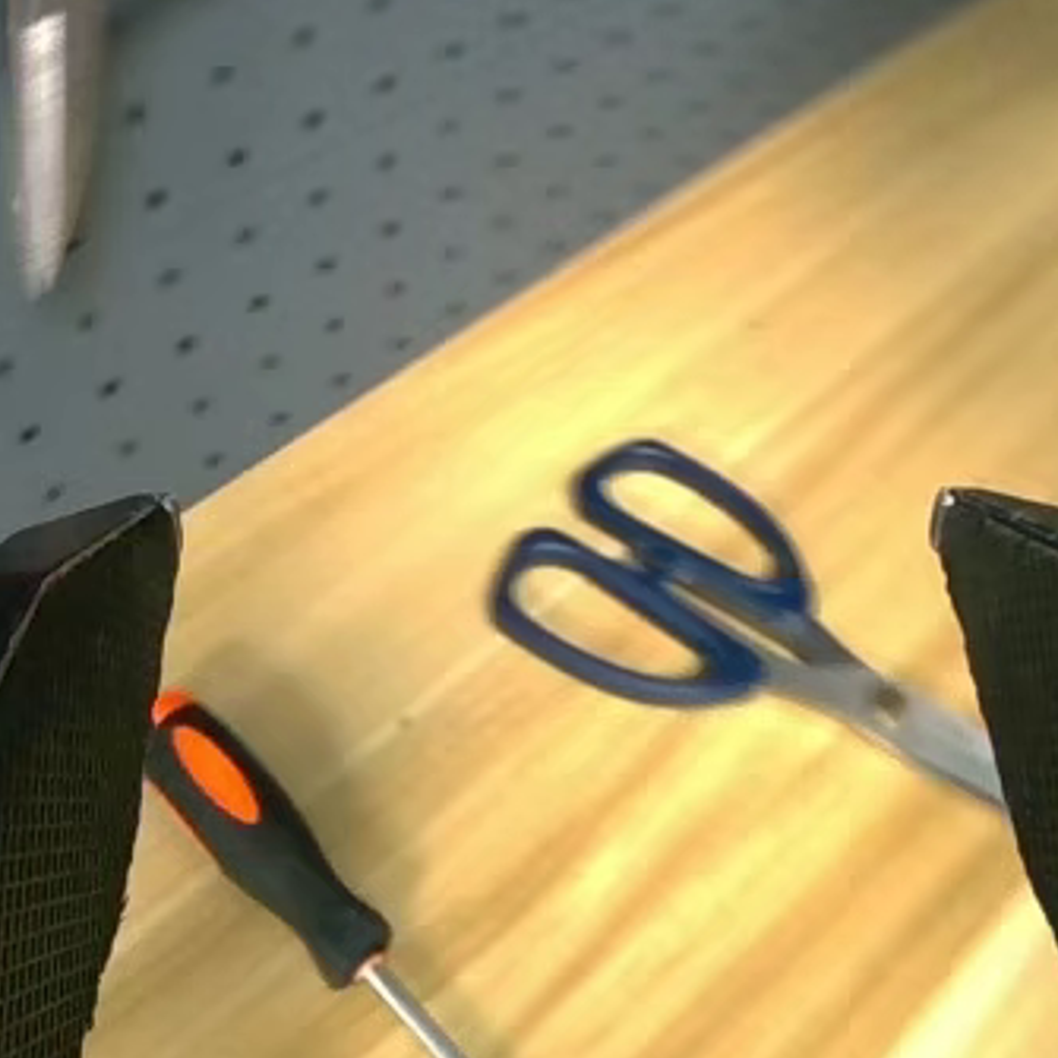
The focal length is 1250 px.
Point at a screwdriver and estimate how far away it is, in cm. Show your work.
Position in the image: (263, 835)
Edges: (319, 973), (383, 920)
Apparent size = √((383 - 319)² + (973 - 920)²) = 83 px
Actual size ≈ 1.9 cm
Depth = focal length × actual size / apparent size = 1250 × 1.9 / 83 = 28.6 cm
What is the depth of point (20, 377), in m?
0.312
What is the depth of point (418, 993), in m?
0.283
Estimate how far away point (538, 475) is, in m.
0.382
